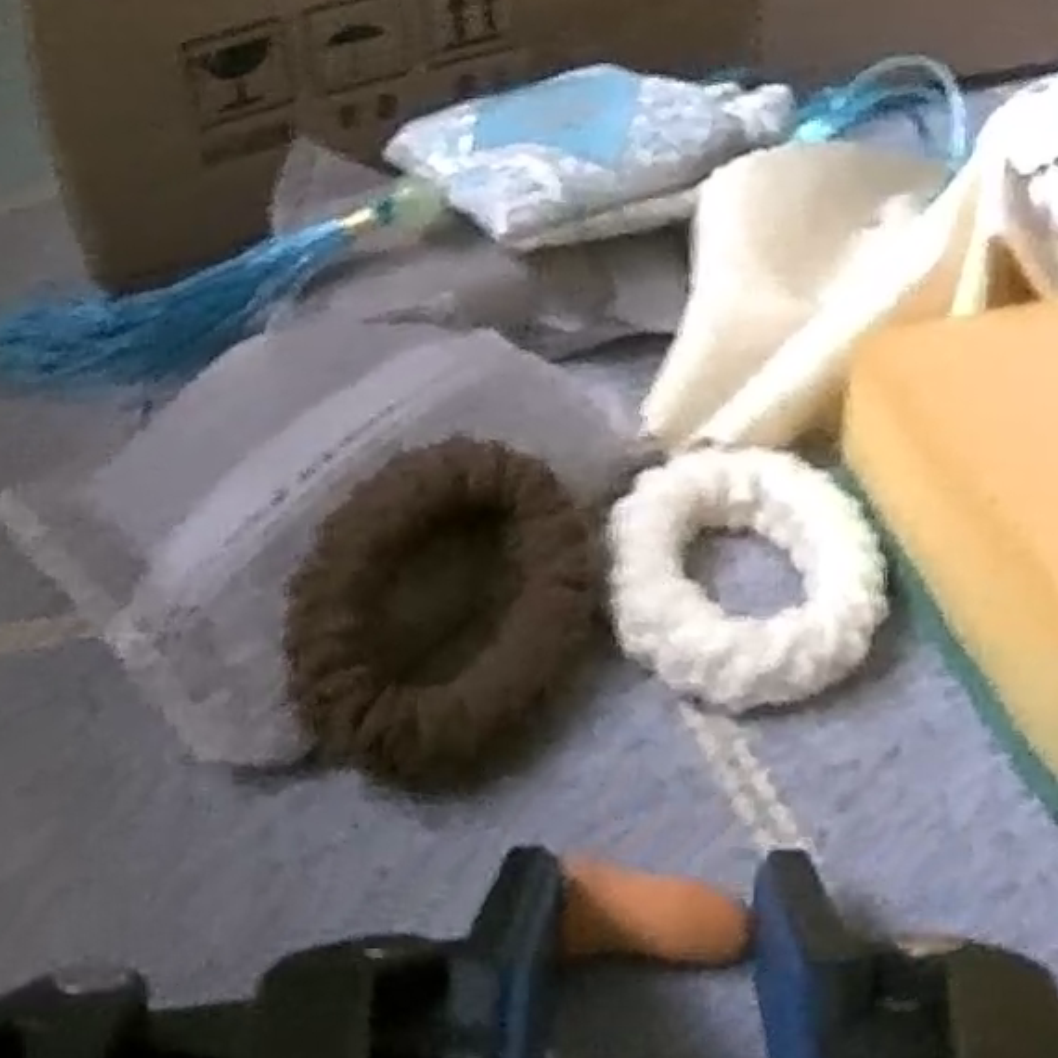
<question>For the brown scrunchie near (446, 593), the stationary target, which direction must the white scrunchie near (724, 659) be moved horizontally in the image?</question>
<answer>left</answer>
<question>From what you can see, is the brown scrunchie near (446, 593) narrow enough to fit between fingers opened to 5 in? Yes or no?</question>
<answer>yes</answer>
<question>Is the white scrunchie near (724, 659) less broad than 3.4 in? Yes or no?</question>
<answer>yes</answer>
